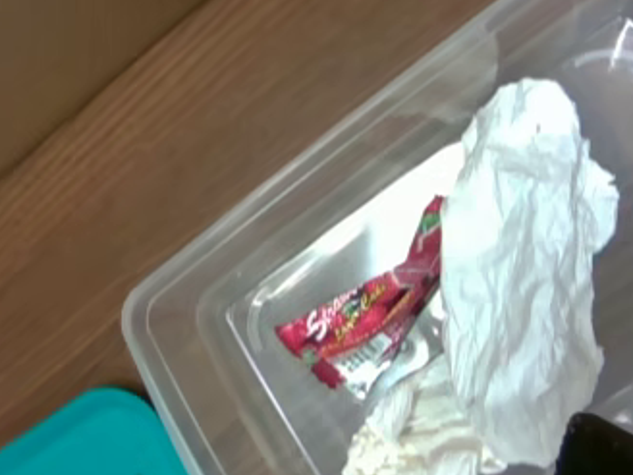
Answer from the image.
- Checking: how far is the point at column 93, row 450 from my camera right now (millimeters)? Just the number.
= 424
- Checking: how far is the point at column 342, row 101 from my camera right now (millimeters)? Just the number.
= 403
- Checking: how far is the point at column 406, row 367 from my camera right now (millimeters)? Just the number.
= 363
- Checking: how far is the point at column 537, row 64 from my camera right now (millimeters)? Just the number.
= 356
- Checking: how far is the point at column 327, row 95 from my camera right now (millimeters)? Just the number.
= 406
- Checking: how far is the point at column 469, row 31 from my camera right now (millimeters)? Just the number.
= 270
